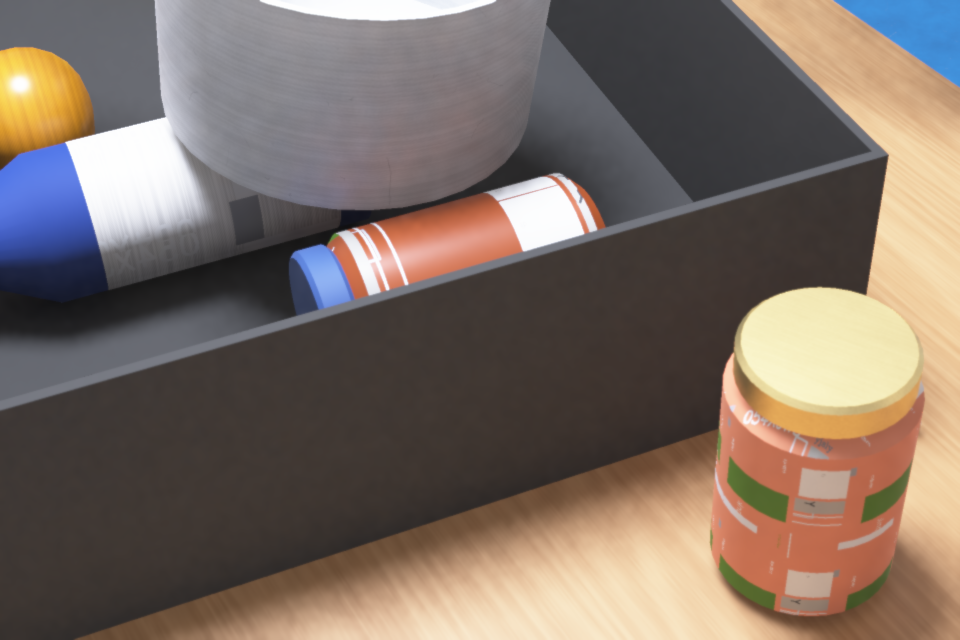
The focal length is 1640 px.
Depth to the jar near 815,450, please. Roughly is fine.
Answer:
The camera is 54 centimetres from the jar near 815,450.
What is the distance between the camera and pixel 71,115? Roughly is fine.
Answer:
78 centimetres.
What's the camera depth reading for pixel 818,206? Roughly is fine.
Answer:
It's about 62 centimetres away.
What is the depth value of pixel 327,109? Roughly is fine.
Answer:
It's about 64 centimetres away.
